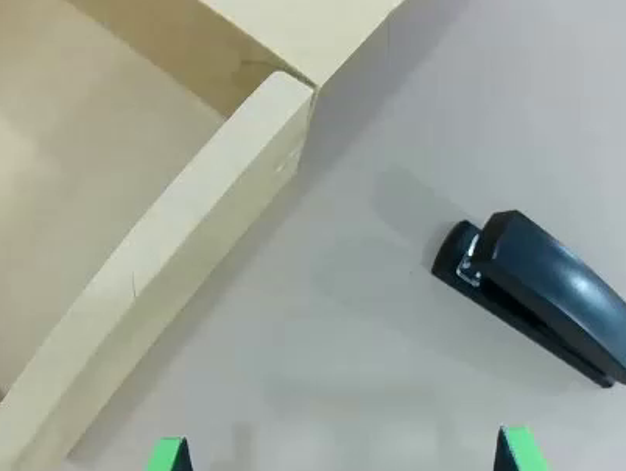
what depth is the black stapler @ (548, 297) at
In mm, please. 231 millimetres
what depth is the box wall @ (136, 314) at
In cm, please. 18.9 centimetres
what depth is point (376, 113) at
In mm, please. 292 millimetres
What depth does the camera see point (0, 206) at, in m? 0.259 metres
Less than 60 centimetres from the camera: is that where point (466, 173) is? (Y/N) Y
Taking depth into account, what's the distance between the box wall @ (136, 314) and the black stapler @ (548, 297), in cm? 16.9 centimetres
